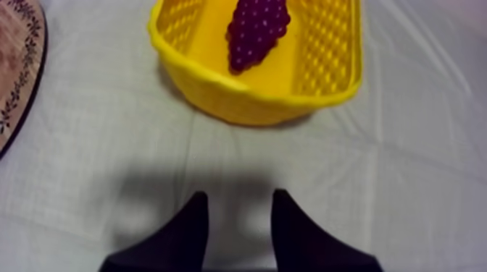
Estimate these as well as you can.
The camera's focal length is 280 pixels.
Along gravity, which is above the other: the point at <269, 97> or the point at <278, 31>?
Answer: the point at <269, 97>
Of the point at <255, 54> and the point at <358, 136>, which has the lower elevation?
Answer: the point at <358, 136>
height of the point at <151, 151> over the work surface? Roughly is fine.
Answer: 0 in
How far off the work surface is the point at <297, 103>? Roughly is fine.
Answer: 4 in
